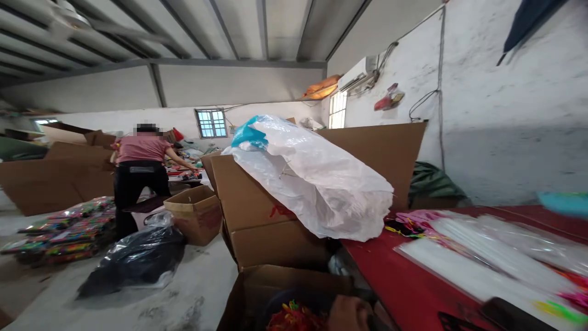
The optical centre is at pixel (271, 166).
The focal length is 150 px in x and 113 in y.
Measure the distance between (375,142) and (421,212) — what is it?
548 millimetres

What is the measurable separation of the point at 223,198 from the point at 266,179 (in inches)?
9.58

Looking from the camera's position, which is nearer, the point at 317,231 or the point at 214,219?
the point at 317,231

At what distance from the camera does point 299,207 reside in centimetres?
44.9

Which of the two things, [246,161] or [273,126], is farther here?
[246,161]

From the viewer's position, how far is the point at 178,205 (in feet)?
3.799

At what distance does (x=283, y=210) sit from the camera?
2.213 ft

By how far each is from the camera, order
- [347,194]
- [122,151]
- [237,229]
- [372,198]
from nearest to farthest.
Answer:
[372,198], [347,194], [237,229], [122,151]

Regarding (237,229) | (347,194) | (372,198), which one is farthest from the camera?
(237,229)

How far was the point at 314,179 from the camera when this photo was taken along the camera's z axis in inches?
11.15

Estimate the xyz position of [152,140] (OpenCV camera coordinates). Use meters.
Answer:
(-1.081, -0.309, 1.323)

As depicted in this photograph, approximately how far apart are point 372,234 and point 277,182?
11.21 inches

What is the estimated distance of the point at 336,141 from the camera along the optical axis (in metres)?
0.694

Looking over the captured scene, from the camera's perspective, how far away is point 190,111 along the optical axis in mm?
3669

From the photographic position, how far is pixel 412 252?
50.3 centimetres

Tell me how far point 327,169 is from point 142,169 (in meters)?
1.556

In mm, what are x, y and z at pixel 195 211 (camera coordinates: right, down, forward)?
(-582, 462, 1114)

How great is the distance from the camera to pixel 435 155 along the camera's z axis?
1345 millimetres

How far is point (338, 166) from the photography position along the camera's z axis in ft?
0.749

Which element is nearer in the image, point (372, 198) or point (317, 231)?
point (372, 198)

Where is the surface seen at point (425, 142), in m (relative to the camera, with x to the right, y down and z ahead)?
(1.459, -0.300, 1.379)

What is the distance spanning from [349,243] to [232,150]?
0.668 m

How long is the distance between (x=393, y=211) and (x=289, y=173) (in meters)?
0.804
